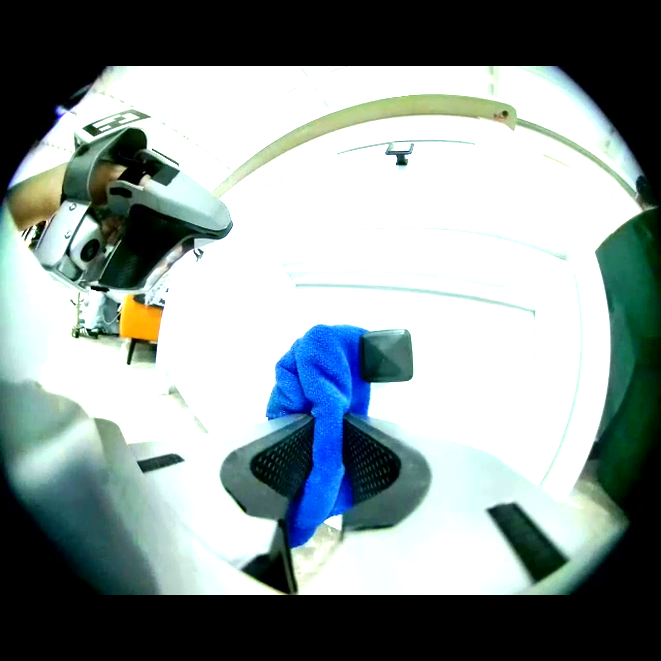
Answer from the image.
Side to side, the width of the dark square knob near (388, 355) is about 3.0 cm.
